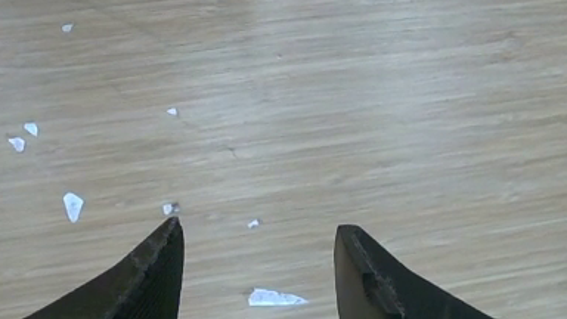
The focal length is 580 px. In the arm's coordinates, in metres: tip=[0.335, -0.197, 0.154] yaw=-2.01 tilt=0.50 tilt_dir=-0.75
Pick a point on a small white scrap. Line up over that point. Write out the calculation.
Small white scrap: at (263, 297)
Where the gripper would land: (216, 83)
Gap right in the image ≈ 0.024 m
Gap up in the image ≈ -0.130 m
Image right, in the arm's axes = (cos(yaw), sin(yaw)) = (cos(-2.01), sin(-2.01)) = (-0.425, -0.905)
Image up, in the arm's axes = (-sin(yaw), cos(yaw)) = (0.905, -0.425)
Move = gap right * image right + gap up * image up = 0.024 * (-0.425, -0.905) + (-0.130) * (0.905, -0.425) = (-0.128, 0.034) m
Goal = tip + move = (0.335, -0.197) + (-0.128, 0.034) = (0.207, -0.163) m
Distance to move = sqrt((-0.128)^2 + 0.034^2) = 0.132 m
Lined up already (within 0.02 m)? 0.132 >= 0.02, so no
